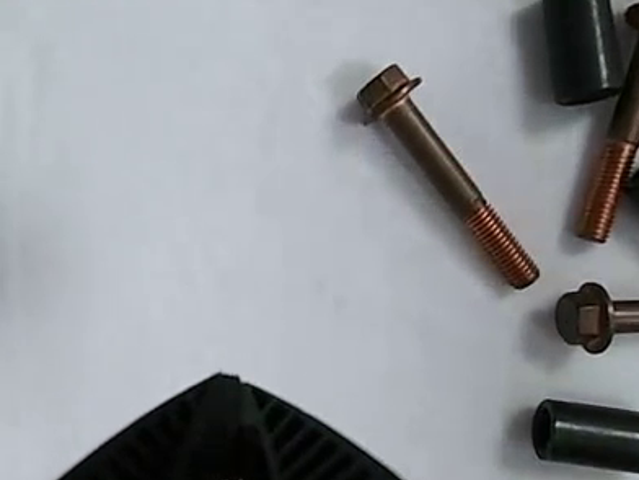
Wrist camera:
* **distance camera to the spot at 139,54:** 22.6 cm
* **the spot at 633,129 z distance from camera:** 22.0 cm
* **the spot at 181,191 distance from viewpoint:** 22.2 cm
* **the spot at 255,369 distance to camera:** 21.8 cm
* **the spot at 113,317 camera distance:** 21.8 cm
